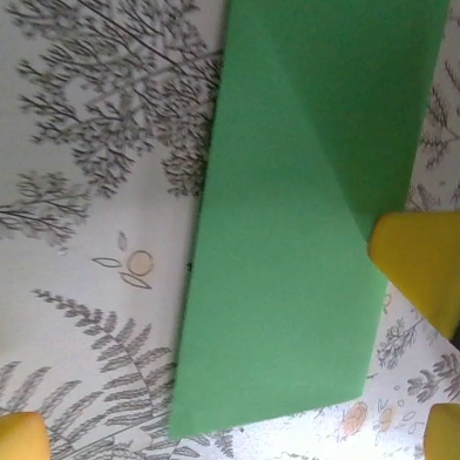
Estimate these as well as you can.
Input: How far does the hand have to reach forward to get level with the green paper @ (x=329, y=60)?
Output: It's 3.6 in.
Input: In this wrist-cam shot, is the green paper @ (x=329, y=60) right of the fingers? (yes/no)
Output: Yes
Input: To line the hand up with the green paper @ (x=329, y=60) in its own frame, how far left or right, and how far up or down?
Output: Move 1.2 in right and 2.6 in up.
